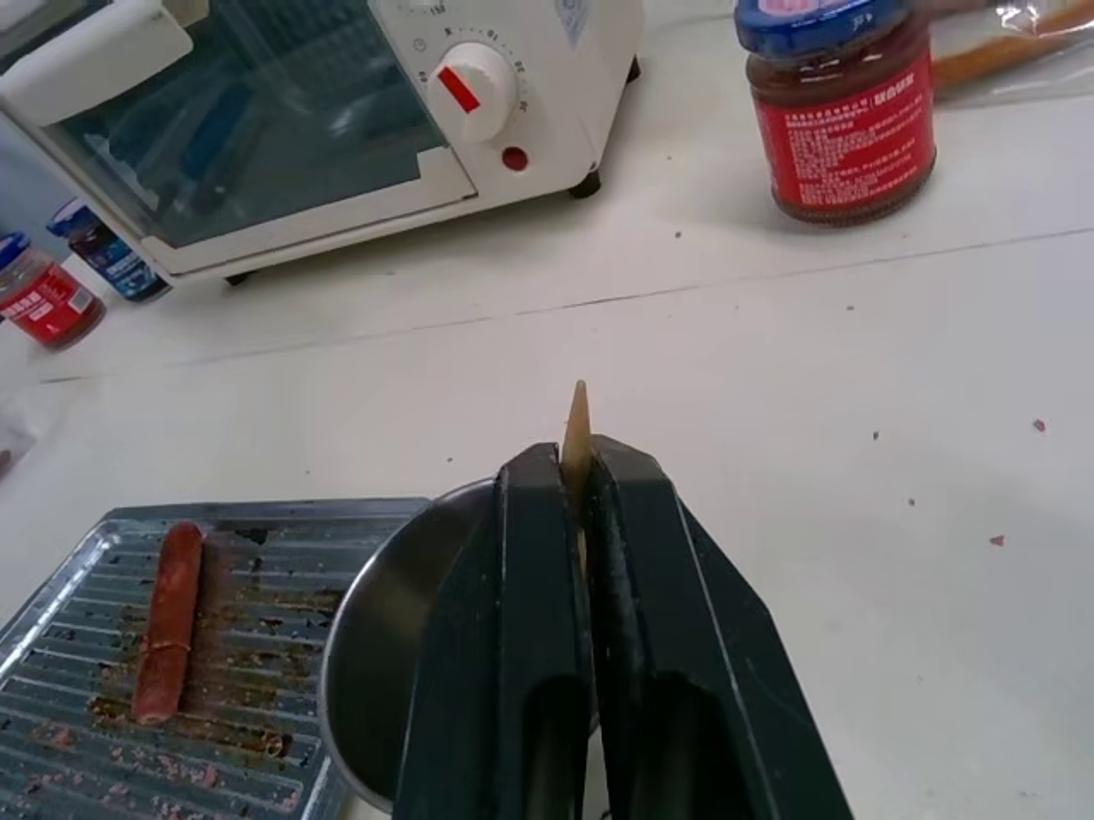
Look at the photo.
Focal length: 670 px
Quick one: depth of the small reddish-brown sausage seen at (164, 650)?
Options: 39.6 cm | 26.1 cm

26.1 cm

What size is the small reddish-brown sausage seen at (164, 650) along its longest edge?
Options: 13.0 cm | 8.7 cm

8.7 cm

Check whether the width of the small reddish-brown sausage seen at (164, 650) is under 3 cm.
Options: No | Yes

Yes

